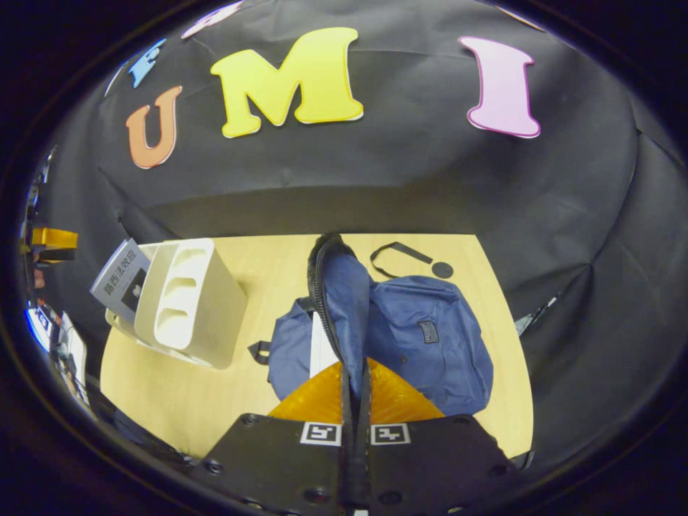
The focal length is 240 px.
Distance of the surface at (388, 388) from the lens? [metres] Number only.

0.099

Find the difference in distance from the camera, the surface at (365, 185) versus the surface at (340, 451). [metres] Number only.

0.496

what depth is the surface at (274, 299) at
[metres] Number only.

0.542

Range to the surface at (505, 230)? [metres] Number only.

0.580

How far does the camera sit from the surface at (208, 435)? [metres] Number only.

0.273

how far is it the surface at (388, 388) to the surface at (505, 230)
[metres] Number only.

0.685

Compute the norm of the vector from the surface at (208, 435) to the surface at (365, 185). [metres] Number only.

0.730

Estimate the camera's range to the surface at (283, 149). [metres] Number only.

0.503

